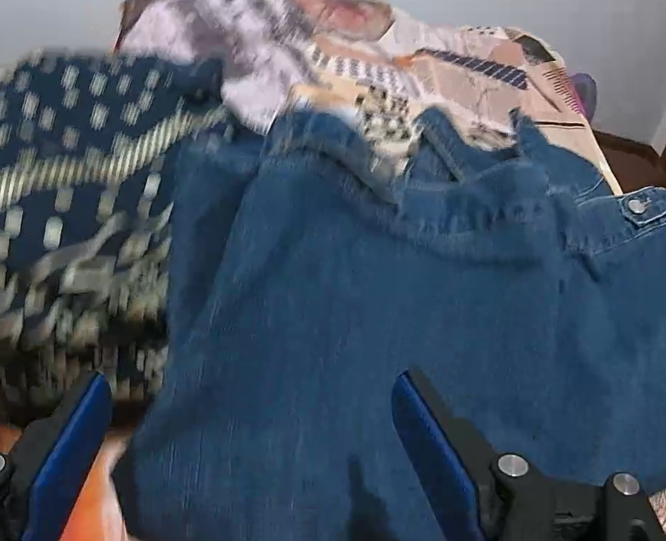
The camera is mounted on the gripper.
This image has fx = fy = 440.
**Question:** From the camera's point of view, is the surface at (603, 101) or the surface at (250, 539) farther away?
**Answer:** the surface at (603, 101)

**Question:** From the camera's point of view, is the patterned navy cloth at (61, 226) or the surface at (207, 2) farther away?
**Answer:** the surface at (207, 2)

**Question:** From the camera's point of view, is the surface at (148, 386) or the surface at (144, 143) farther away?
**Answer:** the surface at (144, 143)

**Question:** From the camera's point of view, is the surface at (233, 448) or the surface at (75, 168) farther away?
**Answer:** the surface at (75, 168)

